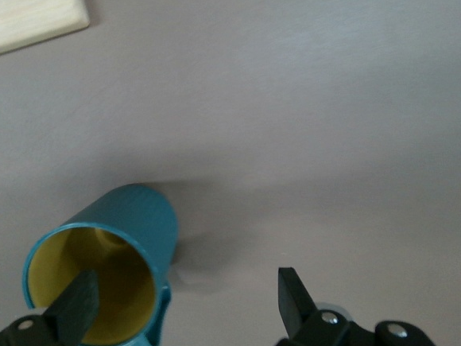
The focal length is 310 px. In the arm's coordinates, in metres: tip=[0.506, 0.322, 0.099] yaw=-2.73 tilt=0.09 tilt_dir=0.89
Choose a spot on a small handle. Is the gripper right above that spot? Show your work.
Small handle: pixel (153, 339)
Where the gripper would land: (203, 214)
Gap right in the image ≈ -0.029 m
Gap up in the image ≈ -0.062 m
Image right, in the arm's axes = (cos(yaw), sin(yaw)) = (cos(-2.73), sin(-2.73)) = (-0.916, -0.400)
Image up, in the arm's axes = (-sin(yaw), cos(yaw)) = (0.400, -0.916)
Move = gap right * image right + gap up * image up = -0.029 * (-0.916, -0.400) + (-0.062) * (0.400, -0.916) = (0.002, 0.068) m
Target = tip + move = (0.506, 0.322) + (0.002, 0.068) = (0.508, 0.390) m
Length of the move = sqrt(0.002^2 + 0.068^2) = 0.068 m
Lined up (within 0.02 m)? 0.068 >= 0.02, so no
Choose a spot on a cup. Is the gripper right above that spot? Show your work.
Cup: pixel (125, 255)
Where the gripper would land: (203, 214)
Gap right in the image ≈ -0.065 m
Gap up in the image ≈ -0.033 m
Image right, in the arm's axes = (cos(yaw), sin(yaw)) = (cos(-2.73), sin(-2.73)) = (-0.916, -0.400)
Image up, in the arm's axes = (-sin(yaw), cos(yaw)) = (0.400, -0.916)
Move = gap right * image right + gap up * image up = -0.065 * (-0.916, -0.400) + (-0.033) * (0.400, -0.916) = (0.046, 0.056) m
Target = tip + move = (0.506, 0.322) + (0.046, 0.056) = (0.552, 0.378) m
Length of the move = sqrt(0.046^2 + 0.056^2) = 0.072 m
Lined up (within 0.02 m)? 0.072 >= 0.02, so no
